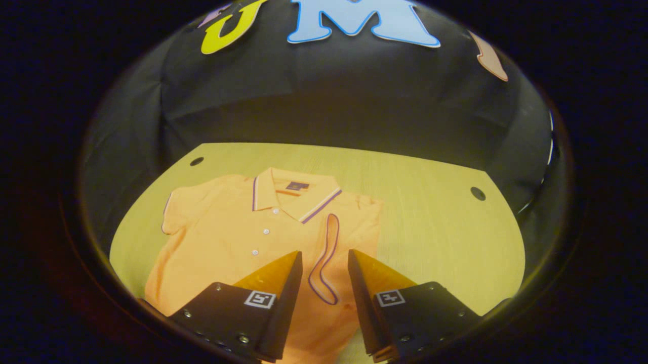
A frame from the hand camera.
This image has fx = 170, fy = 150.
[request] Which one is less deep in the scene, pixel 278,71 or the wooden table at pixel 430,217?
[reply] wooden table at pixel 430,217
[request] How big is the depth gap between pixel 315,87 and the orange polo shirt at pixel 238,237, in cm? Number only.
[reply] 9.6
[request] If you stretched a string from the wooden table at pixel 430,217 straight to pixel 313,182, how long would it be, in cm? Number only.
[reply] 23.7
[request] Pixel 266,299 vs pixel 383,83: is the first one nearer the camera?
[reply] Yes
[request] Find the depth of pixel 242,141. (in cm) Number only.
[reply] 47.9
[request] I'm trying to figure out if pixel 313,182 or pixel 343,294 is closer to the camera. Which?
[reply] pixel 343,294
